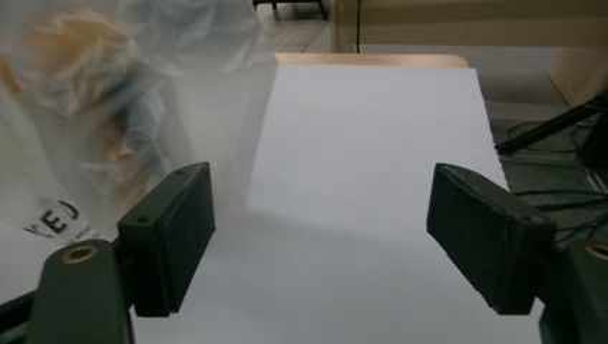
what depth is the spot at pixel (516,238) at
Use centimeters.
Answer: 7
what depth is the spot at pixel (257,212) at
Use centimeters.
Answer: 22
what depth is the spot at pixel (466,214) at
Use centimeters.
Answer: 8
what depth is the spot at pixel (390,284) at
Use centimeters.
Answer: 17
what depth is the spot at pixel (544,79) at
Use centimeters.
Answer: 174
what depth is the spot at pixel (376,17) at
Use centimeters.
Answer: 140
